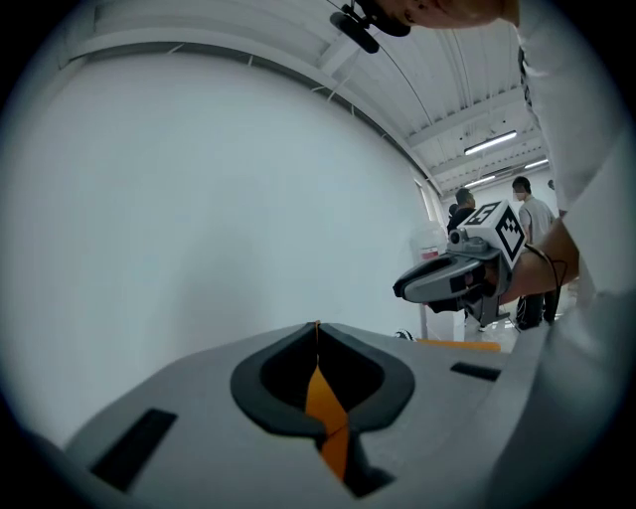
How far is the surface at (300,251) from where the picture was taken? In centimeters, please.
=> Roughly 59.6 centimeters
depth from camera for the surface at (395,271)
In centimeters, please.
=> Roughly 103.6 centimeters
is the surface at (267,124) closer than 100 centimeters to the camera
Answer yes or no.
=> Yes
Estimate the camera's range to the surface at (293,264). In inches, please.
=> Roughly 22.2 inches
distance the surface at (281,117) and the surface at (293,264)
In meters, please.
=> Roughly 0.854 meters
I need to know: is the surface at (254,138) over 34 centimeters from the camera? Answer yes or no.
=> Yes
